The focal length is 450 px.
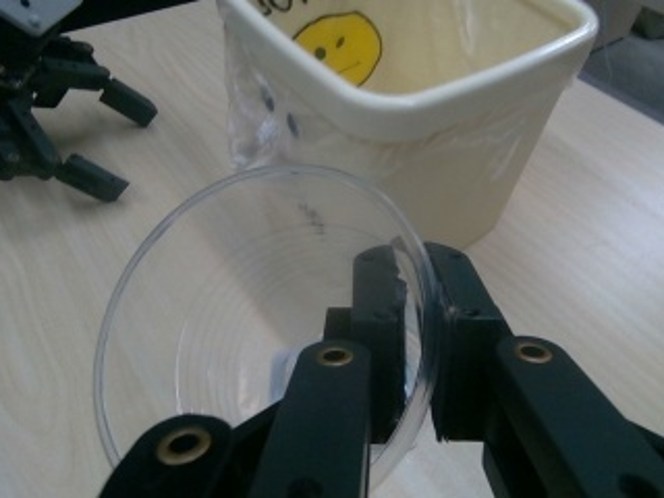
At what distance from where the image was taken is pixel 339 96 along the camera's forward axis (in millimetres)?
176

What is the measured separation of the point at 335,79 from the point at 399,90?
197mm

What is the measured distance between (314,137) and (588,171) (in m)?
0.275

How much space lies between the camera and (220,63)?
464 millimetres

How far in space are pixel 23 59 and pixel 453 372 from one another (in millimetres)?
340

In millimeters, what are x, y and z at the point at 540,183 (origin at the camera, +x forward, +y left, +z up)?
(354, -170, 53)

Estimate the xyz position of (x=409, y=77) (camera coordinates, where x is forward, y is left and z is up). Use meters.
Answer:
(0.349, -0.061, 0.134)

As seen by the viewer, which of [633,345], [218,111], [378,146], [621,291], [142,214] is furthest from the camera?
[218,111]

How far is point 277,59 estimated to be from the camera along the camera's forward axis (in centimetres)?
20.2

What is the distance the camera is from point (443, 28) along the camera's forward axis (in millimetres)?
306

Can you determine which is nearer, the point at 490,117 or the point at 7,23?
the point at 490,117

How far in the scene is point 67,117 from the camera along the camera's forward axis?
40.6cm

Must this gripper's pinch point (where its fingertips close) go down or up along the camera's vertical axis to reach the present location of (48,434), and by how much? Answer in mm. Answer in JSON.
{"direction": "down", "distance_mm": 88}

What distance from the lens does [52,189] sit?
0.350 metres

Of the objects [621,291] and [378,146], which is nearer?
[378,146]

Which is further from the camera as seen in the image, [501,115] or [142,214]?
[142,214]

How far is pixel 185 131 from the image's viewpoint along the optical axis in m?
0.395

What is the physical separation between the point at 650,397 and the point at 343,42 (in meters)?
0.296

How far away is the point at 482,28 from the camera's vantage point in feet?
0.916

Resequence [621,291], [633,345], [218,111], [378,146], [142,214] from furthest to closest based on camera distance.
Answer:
[218,111]
[142,214]
[621,291]
[633,345]
[378,146]

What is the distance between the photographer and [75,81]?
0.355 meters

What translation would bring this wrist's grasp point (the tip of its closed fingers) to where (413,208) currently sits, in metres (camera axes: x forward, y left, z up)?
(0.116, -0.025, 0.027)

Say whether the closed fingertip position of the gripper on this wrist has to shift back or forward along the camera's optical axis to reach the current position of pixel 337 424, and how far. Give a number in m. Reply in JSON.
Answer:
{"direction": "back", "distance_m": 0.057}

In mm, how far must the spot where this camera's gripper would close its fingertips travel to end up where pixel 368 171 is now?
93

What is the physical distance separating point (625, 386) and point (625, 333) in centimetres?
3.8

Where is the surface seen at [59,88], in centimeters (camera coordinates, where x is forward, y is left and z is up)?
(35.5, 20.6, 12.2)

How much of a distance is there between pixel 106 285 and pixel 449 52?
277 mm
